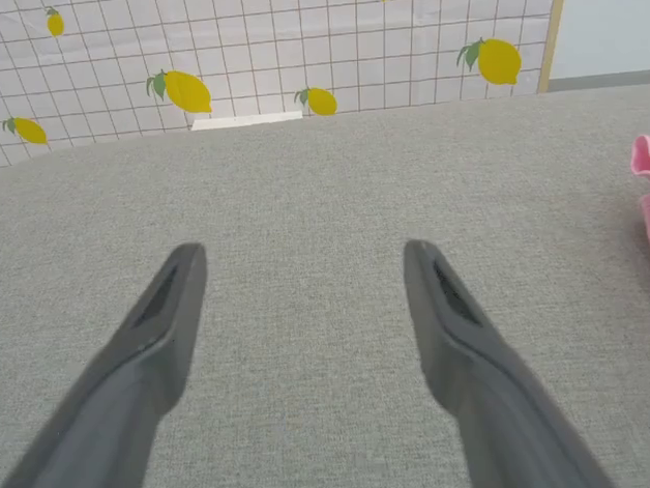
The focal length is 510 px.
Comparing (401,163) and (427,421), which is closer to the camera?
(427,421)

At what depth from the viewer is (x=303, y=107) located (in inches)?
38.25

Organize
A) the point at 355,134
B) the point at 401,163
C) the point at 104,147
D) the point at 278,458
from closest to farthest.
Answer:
the point at 278,458
the point at 401,163
the point at 355,134
the point at 104,147

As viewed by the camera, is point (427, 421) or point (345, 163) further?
point (345, 163)

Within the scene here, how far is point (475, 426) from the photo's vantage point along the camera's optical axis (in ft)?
0.255

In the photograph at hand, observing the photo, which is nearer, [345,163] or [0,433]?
[0,433]

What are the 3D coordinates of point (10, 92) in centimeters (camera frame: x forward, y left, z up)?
(91.4, 60.5, 29.2)

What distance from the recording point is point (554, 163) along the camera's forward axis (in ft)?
1.200

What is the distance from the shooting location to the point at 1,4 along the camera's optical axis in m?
0.813

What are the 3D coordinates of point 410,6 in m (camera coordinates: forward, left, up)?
(0.874, -0.147, 0.412)

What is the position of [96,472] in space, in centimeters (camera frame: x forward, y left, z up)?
(6.1, 2.8, -2.8)

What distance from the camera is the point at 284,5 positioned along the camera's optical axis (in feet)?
2.806

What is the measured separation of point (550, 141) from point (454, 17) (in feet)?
1.951

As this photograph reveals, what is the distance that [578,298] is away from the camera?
268 millimetres

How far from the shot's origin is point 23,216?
0.382 m

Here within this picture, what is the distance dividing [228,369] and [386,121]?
285 mm

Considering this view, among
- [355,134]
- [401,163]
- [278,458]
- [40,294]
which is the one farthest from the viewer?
[355,134]

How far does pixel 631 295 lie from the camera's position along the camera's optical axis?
0.268 m

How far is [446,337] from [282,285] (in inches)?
8.18

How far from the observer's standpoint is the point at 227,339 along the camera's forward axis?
0.869 feet

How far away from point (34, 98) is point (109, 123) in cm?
14.5

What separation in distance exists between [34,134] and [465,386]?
110.8 cm

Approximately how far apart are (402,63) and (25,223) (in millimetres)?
747
